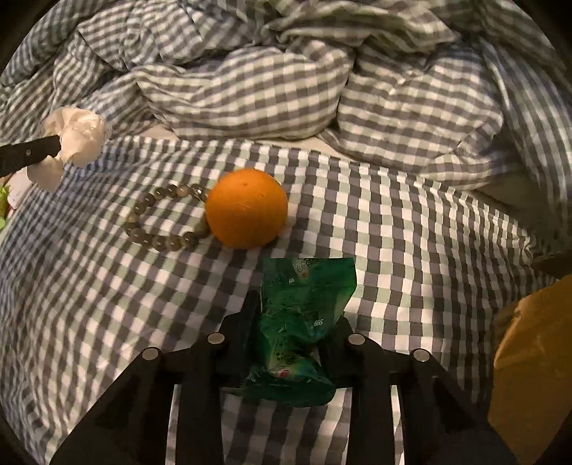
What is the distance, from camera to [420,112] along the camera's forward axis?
15.1cm

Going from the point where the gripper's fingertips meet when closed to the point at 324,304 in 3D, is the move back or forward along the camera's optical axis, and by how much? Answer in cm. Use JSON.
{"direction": "back", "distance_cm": 4.4}

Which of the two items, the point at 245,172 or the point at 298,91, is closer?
the point at 245,172

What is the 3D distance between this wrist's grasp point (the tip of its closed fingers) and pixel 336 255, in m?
0.046

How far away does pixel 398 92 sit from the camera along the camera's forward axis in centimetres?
15.4

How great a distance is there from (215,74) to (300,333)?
0.247 m

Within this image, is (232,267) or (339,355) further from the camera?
(232,267)

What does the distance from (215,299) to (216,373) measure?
0.071 meters

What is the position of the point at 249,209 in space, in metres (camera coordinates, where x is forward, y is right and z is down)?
(0.128, -0.022, -0.018)

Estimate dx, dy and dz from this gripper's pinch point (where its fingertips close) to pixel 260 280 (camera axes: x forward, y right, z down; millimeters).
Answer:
(10, -17, -11)

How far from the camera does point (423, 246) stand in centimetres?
15.1

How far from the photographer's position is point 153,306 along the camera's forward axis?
122 mm

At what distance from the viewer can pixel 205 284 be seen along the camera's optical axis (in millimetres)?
136

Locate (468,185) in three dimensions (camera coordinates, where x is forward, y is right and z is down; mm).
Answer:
(173, 198, -59)

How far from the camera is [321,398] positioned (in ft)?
0.224

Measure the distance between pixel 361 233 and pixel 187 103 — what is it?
0.217 meters

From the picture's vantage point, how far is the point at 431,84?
13.4 cm

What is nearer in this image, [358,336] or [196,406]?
[196,406]

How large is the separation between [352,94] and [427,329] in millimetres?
211

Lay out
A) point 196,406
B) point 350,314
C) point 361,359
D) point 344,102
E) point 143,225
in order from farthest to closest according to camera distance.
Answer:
1. point 344,102
2. point 143,225
3. point 350,314
4. point 361,359
5. point 196,406

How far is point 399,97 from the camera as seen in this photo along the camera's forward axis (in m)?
0.155

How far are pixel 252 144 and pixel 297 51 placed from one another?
10.5 cm

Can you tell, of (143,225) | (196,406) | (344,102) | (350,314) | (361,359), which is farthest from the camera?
(344,102)

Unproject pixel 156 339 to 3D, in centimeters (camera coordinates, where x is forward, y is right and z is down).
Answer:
(11.0, -8.0, 6.2)

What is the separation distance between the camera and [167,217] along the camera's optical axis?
0.533 ft

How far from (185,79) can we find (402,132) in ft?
0.790

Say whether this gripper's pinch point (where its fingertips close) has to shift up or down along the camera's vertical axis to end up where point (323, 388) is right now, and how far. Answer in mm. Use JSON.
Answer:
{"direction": "down", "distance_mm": 17}
